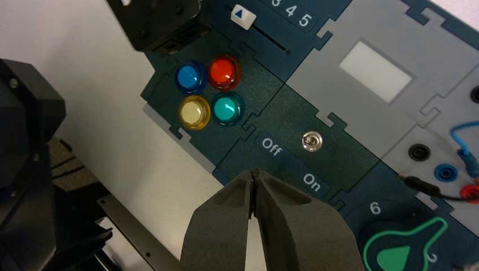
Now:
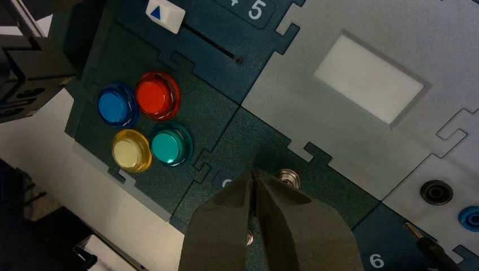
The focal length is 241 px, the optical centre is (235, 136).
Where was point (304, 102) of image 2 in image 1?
[331, 84]
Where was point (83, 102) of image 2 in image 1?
[162, 73]
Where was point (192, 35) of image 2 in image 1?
[258, 33]
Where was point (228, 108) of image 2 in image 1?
[275, 85]
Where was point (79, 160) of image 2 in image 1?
[122, 135]
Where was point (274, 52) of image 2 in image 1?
[314, 49]
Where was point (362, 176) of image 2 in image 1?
[368, 139]
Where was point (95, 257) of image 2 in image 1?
[110, 231]
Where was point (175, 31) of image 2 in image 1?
[246, 28]
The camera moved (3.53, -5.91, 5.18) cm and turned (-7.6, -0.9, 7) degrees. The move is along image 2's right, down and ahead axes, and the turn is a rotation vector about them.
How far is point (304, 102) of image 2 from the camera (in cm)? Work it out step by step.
Match in image 1: (331, 84)
Lens distortion: small
Corrected for the turn = (331, 84) rotated by (7.6, 0.9, -7) degrees = (330, 37)
Parallax in y = 37 − 102 = -65 px
Pixels from centre = 37 − 136 = -99 px
Depth = (focal length × move down − pixels from centre × move ahead) ÷ parallax = (241 × (-5.91) − (-99) × 5.18) ÷ (-65) = (-1424.31 − (-512.82)) ÷ (-65) = -911.49 ÷ (-65) = 14.0 cm
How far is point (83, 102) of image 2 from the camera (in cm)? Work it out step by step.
Match in image 1: (162, 73)
Lens distortion: small
Corrected for the turn = (162, 73) rotated by (7.6, 0.9, -7) degrees = (154, 48)
Parallax in x = 154 − 83 = 71 px
Pixels from centre = 154 − 235 = -81 px
Depth = (focal length × move right − pixels from centre × move ahead) ÷ parallax = (241 × 3.53 − (-81) × 5.18) ÷ 71 = (850.73 − (-419.58)) ÷ 71 = 1270.31 ÷ 71 = 17.9 cm
